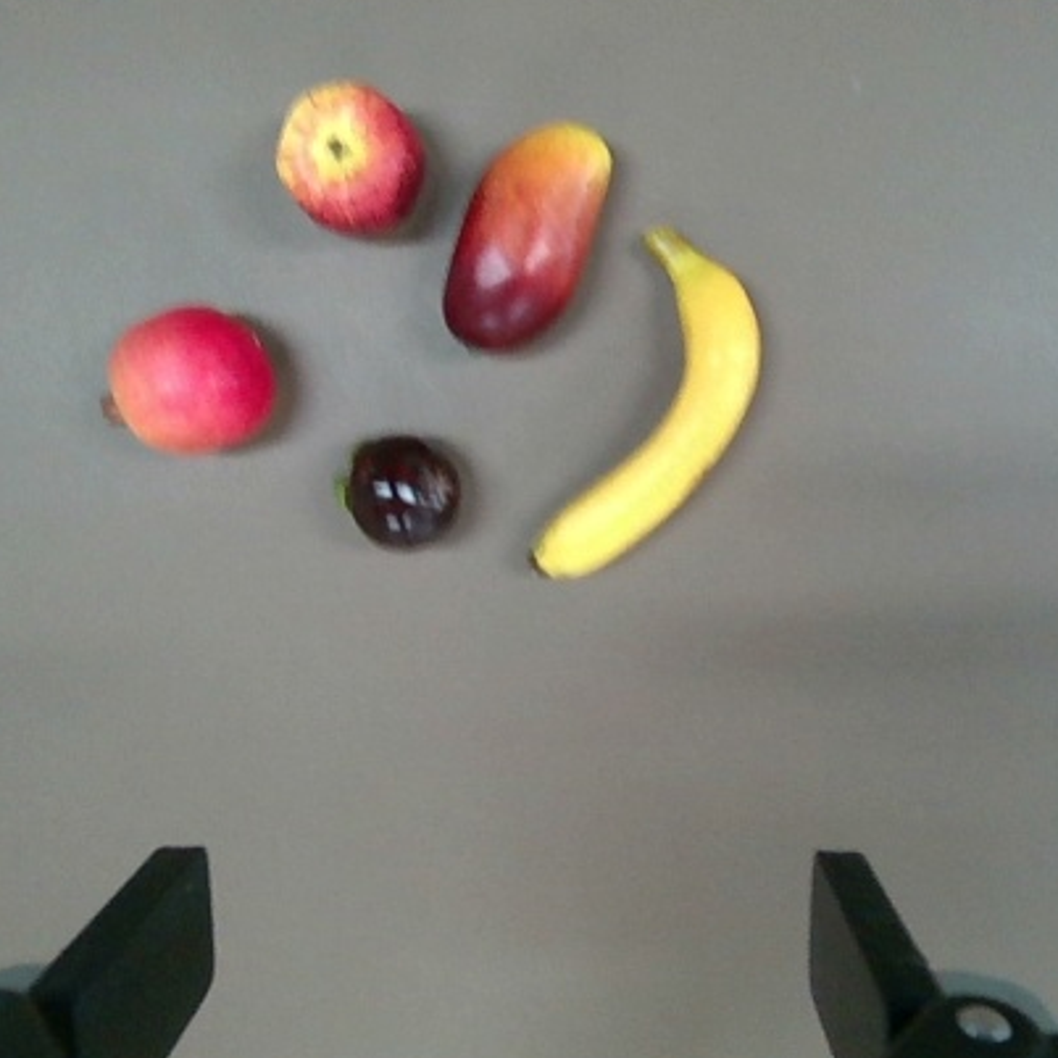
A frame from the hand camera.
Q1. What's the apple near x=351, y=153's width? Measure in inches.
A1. 2.7

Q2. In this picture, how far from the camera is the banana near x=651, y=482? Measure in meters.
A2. 0.523

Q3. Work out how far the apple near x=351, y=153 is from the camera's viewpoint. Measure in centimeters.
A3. 48.3

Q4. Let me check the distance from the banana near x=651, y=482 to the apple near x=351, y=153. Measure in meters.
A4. 0.216

